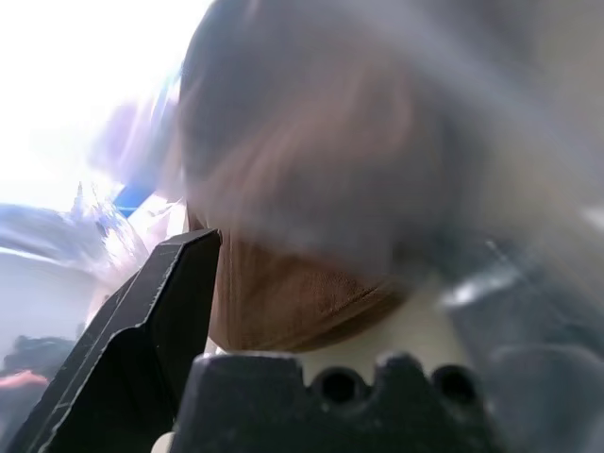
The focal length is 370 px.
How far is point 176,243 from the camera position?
8.4 cm

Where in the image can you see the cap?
(311, 217)

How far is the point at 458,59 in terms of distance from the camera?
13.6cm

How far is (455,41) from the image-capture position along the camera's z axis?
0.451 ft

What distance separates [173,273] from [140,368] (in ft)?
0.058

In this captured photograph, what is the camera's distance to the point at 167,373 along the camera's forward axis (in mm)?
65

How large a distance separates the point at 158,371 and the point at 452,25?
0.488 feet

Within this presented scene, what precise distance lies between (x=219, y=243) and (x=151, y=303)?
0.116 ft

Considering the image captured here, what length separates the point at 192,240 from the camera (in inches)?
3.35

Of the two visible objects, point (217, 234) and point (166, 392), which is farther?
point (217, 234)

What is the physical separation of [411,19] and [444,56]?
0.019m

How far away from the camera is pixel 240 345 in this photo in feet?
0.382

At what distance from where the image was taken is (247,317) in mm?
115

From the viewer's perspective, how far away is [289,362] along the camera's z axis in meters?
0.051

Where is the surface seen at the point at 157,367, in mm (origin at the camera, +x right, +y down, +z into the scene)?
(-24, 24, 63)

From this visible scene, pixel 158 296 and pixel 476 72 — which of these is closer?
pixel 158 296

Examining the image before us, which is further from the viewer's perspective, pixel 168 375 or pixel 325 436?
pixel 168 375

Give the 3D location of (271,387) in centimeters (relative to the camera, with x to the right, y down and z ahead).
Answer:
(-0.3, 2.0, 4.7)
